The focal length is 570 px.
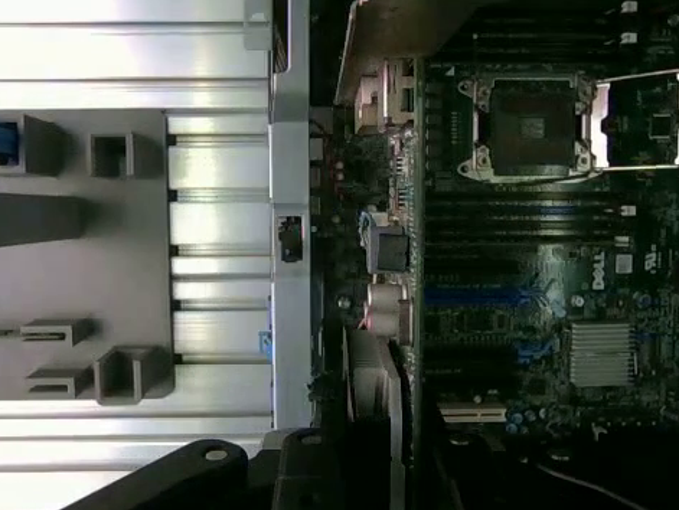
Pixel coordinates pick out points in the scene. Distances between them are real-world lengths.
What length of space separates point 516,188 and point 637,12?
0.457 ft

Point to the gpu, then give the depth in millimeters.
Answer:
[395,434], 121 millimeters

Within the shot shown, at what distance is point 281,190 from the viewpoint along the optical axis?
0.240 meters

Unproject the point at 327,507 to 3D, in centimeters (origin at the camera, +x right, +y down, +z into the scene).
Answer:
(-0.2, 3.7, 8.4)

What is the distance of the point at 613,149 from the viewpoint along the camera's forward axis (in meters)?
0.387

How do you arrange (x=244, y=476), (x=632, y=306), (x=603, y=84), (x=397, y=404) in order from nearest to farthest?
(x=244, y=476), (x=397, y=404), (x=603, y=84), (x=632, y=306)

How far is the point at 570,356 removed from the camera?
15.81 inches

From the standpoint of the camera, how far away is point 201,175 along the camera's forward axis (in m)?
0.404

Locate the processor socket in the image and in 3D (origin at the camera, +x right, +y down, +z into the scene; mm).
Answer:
(525,126), at (128, -89, 384)

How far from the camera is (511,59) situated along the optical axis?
380mm

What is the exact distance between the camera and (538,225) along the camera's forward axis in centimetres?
39.2

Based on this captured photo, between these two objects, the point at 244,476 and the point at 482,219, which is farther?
the point at 482,219

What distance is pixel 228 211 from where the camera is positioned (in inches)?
16.01

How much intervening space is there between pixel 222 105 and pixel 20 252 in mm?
178

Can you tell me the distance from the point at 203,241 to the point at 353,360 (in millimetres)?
290

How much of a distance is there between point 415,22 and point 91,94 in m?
0.355

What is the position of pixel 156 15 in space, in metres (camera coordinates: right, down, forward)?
(-0.129, -0.170, 0.393)

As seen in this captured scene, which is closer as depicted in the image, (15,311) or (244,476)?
(244,476)

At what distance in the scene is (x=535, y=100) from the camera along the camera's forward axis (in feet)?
1.254
